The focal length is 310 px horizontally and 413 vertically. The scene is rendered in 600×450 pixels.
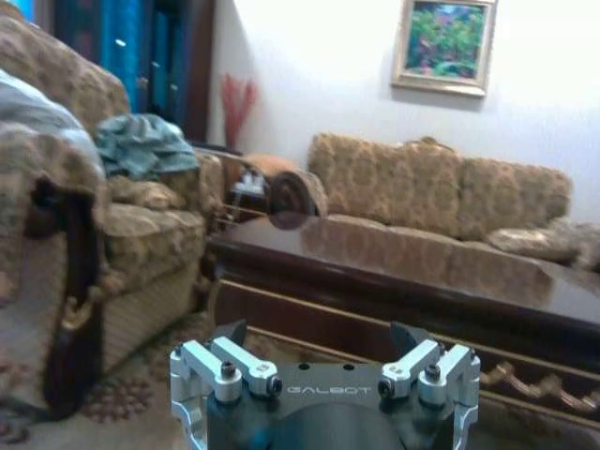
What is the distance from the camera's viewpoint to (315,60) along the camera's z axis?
294.3 cm

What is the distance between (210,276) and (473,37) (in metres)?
2.67

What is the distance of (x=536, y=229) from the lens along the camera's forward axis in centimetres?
232.8

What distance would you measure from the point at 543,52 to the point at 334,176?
1944mm

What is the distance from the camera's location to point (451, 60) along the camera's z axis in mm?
2729

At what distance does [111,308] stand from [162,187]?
1.831ft

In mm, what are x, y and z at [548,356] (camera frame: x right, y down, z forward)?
(623, 250, 767)

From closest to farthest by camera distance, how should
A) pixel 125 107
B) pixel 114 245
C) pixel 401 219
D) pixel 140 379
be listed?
pixel 114 245 < pixel 140 379 < pixel 125 107 < pixel 401 219

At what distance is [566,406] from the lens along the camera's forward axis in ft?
2.55

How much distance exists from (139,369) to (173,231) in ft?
1.47

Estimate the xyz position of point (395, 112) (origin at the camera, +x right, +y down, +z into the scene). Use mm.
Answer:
(852, -792, 2844)

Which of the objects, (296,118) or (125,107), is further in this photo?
(296,118)

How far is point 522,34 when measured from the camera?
2600 millimetres

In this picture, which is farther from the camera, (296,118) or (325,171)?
(296,118)

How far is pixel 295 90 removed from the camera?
299.5 cm

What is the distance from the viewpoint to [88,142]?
1.09 meters

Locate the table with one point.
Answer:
[394, 263]

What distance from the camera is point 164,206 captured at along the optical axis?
140.8 cm
